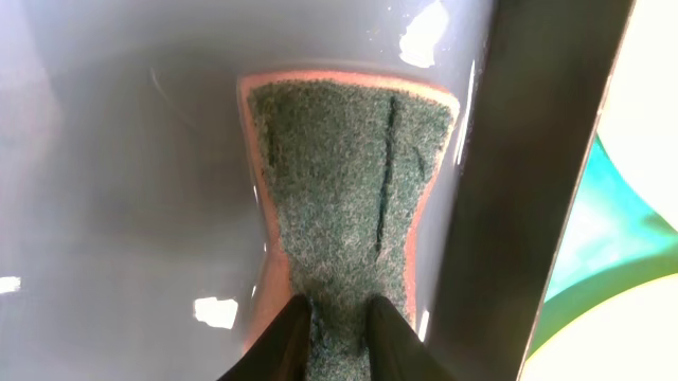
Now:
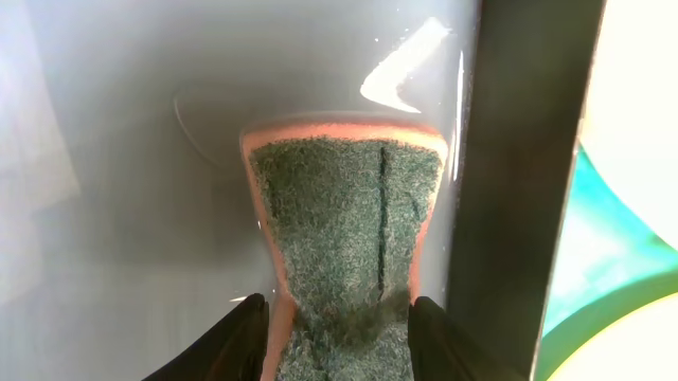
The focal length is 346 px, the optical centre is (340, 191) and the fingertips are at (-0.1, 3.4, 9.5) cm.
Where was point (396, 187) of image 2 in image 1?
[405, 141]
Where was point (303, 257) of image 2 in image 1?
[299, 212]
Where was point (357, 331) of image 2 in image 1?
[351, 292]
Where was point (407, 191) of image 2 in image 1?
[415, 145]
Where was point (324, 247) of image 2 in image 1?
[323, 200]
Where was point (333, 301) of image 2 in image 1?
[329, 260]
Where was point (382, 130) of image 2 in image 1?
[393, 81]
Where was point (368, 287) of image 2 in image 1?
[366, 246]
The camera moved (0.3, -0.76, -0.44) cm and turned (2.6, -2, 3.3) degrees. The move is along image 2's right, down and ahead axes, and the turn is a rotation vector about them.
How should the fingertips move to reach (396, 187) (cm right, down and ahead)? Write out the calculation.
Match in image 1: (405, 141)
Lens distortion: small
With the camera's turn undone = (405, 141) rotated by (-2.6, 2, -3.3) degrees = (415, 153)
Disparity in y = 153 - 187 = -34 px
Pixels from centre = 153 - 191 = -38 px
Depth = (focal length * move down - pixels from centre * move ahead) / disparity = (346 * (-0.76) - (-38) * (-0.44)) / (-34) = (-262.96 - 16.72) / (-34) = -279.68 / (-34) = 8.2 cm
Right of the camera = (x - centre x) * depth / focal length = (396 - 340) * 8.2 / 346 = 1.3 cm
Down from the camera = (y - centre y) * depth / focal length = (187 - 191) * 8.2 / 346 = -0.1 cm
From the fingertips = (right, down, depth) - fingertips = (1.3, -0.1, 8.2) - (-0.1, 3.4, 9.5) = (1.4, -3.5, -1.3) cm
Between the fingers? no
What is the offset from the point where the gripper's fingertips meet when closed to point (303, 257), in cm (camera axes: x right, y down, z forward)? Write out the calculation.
Match in image 1: (299, 212)
Lens distortion: small
With the camera's turn undone = (299, 212) rotated by (-2.6, 2, -3.3) degrees = (313, 230)
Disparity in y = 230 - 257 = -27 px
Pixels from centre = 230 - 191 = 39 px
Depth = (focal length * move down - pixels from centre * move ahead) / disparity = (346 * (-0.76) - 39 * (-0.44)) / (-27) = (-262.96 - (-17.16)) / (-27) = -245.8 / (-27) = 9.1 cm
Right of the camera = (x - centre x) * depth / focal length = (303 - 340) * 9.1 / 346 = -1.0 cm
Down from the camera = (y - centre y) * depth / focal length = (257 - 191) * 9.1 / 346 = 1.7 cm
From the fingertips = (right, down, depth) - fingertips = (-1.0, 1.7, 9.1) - (-0.1, 3.4, 9.5) = (-0.9, -1.7, -0.4) cm
Between the fingers? maybe
